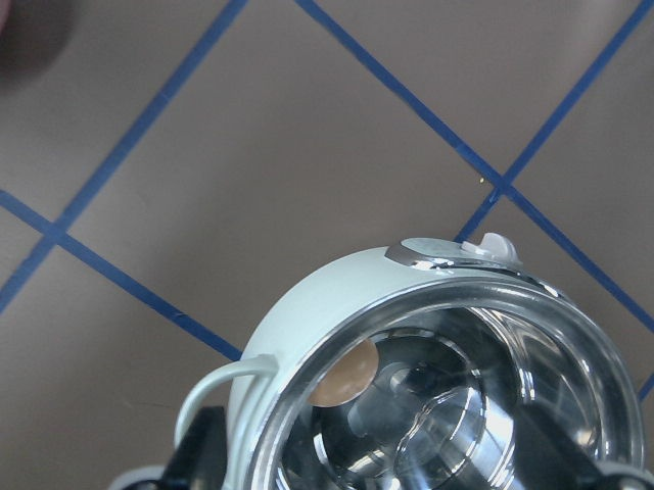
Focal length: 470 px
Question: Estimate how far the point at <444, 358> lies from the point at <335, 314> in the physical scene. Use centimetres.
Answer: 14.0

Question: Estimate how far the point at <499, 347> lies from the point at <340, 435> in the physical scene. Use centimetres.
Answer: 12.9

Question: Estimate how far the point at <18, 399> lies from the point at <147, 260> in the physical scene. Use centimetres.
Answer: 13.1

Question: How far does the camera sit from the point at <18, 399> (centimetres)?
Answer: 32.8

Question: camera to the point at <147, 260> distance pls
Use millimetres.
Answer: 336

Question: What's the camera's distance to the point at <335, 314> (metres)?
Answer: 0.249

